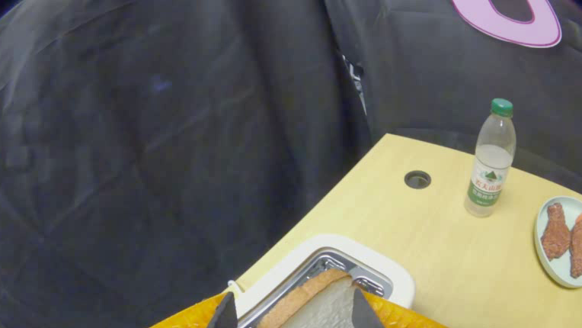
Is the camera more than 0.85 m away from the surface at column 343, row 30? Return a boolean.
false
